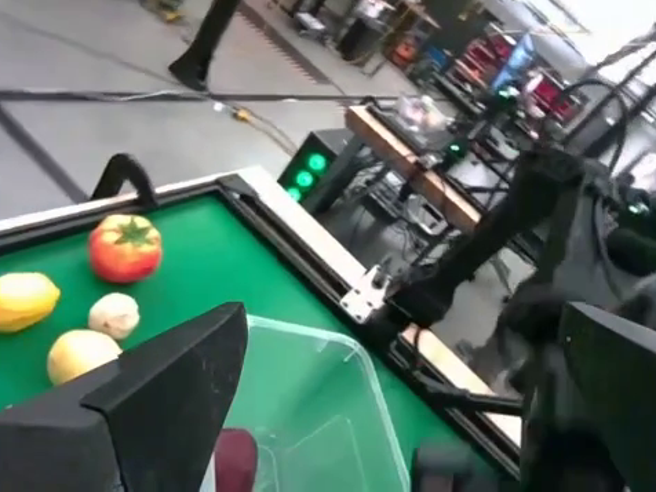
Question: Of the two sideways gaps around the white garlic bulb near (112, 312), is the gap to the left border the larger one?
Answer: No.

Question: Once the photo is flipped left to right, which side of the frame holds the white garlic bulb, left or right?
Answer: Right.

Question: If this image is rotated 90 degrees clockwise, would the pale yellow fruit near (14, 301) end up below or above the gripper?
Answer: Above.

